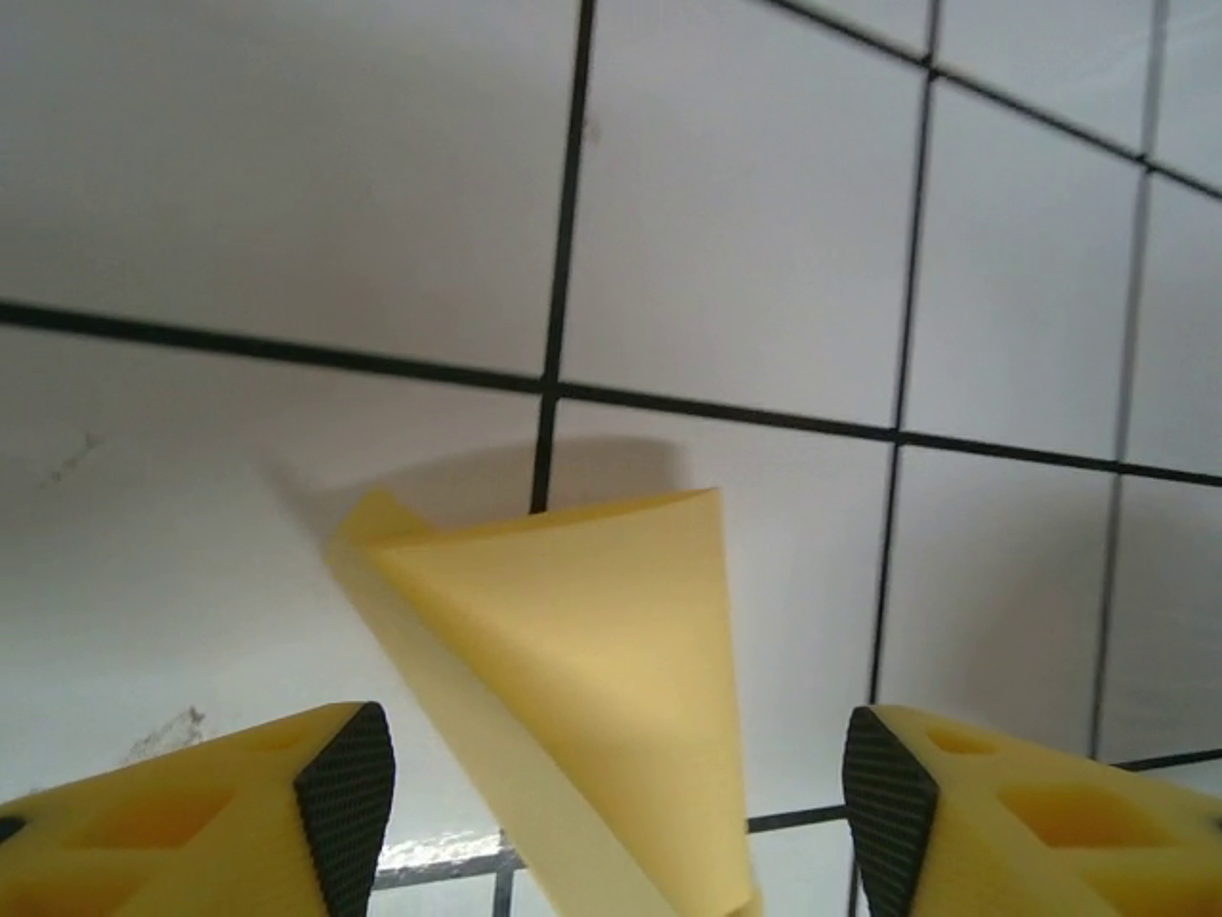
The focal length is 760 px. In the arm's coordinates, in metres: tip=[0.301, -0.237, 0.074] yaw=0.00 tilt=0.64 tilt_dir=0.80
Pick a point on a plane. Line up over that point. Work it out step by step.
Plane: at (594, 650)
Spot straight below the gripper: (483, 639)
Error right in the image ≈ 0.023 m
Error up in the image ≈ -0.005 m
Image right, in the arm's axes = (cos(yaw), sin(yaw)) = (cos(0.00), sin(0.00)) = (1.000, 0.000)
Image up, in the arm's axes = (-sin(yaw), cos(yaw)) = (0.000, 1.000)
Move = error right · image right + error up · image up = 0.023 · (1.000, 0.000) + (-0.005) · (0.000, 1.000) = (0.023, -0.005) m
Target = tip + move = (0.301, -0.237) + (0.023, -0.005) = (0.324, -0.242) m
Length of the move = √(0.023² + (-0.005)²) = 0.024 m
Already lined up (within 0.02 m)? 0.024 ≥ 0.02, so no
